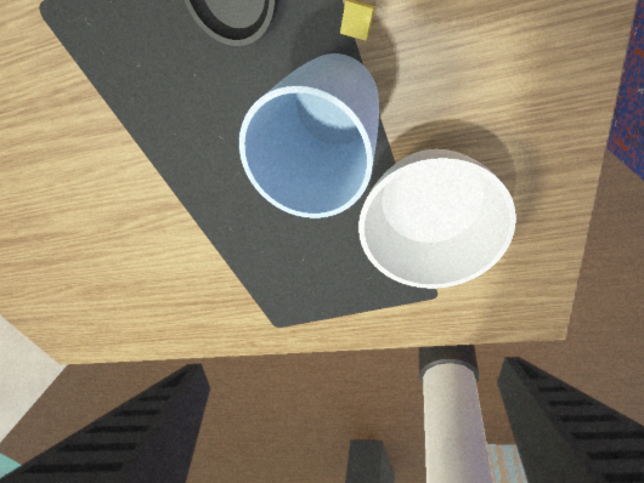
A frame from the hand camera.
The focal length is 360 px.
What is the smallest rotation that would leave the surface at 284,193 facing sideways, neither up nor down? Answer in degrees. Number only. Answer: 0
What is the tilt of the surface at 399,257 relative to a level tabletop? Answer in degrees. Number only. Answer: 76
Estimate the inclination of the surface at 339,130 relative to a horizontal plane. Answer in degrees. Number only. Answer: 0
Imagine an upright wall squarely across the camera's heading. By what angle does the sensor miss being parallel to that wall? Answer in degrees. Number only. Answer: 53
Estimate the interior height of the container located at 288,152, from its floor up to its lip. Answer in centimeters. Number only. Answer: 12.3
